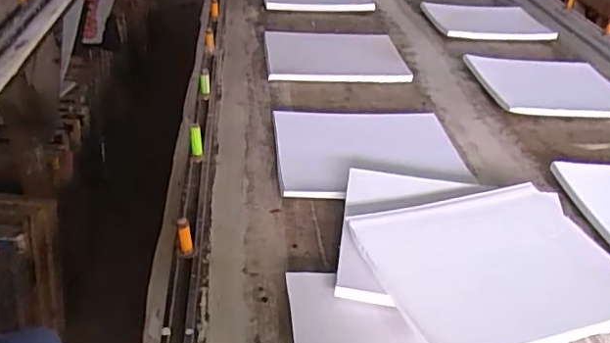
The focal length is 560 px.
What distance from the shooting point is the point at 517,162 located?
2.770ft

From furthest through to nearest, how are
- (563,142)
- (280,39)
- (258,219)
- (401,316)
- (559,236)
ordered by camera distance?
(280,39) > (563,142) > (258,219) > (559,236) > (401,316)

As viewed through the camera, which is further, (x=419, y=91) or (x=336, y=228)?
(x=419, y=91)

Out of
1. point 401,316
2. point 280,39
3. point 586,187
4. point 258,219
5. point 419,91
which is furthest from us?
point 280,39

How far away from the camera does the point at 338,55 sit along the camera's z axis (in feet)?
3.946

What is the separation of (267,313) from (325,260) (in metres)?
0.090

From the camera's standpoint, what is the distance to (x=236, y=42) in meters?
1.169

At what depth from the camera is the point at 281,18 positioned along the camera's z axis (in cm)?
128.4

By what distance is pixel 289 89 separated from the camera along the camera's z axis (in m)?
1.017

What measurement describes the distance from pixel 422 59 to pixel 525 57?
0.717ft

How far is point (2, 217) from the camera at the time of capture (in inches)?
52.39

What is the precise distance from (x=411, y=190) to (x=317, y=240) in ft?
0.450

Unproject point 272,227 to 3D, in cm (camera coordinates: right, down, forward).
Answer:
(-3.9, 6.9, 68.3)

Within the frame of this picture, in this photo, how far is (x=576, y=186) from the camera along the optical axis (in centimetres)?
80.7

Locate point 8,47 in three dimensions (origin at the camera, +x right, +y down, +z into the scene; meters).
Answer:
(-0.548, -0.228, 1.052)

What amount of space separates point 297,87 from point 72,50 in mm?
1358

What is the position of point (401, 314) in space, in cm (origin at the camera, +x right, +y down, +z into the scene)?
(9.7, 14.2, 55.3)

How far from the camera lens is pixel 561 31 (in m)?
1.258

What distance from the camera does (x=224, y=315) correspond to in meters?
0.562

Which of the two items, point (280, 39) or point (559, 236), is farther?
point (280, 39)

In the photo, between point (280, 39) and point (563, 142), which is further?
point (280, 39)

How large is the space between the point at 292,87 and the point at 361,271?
51.2cm

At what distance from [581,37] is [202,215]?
3.303ft
